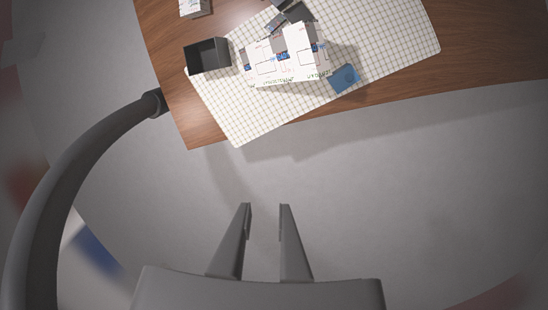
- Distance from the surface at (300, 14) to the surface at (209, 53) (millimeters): 243
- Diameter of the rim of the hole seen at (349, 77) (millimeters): 20
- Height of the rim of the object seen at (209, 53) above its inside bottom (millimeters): 69
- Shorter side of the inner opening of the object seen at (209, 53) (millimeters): 70
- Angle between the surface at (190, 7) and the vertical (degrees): 90
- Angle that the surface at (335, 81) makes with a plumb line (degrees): 90
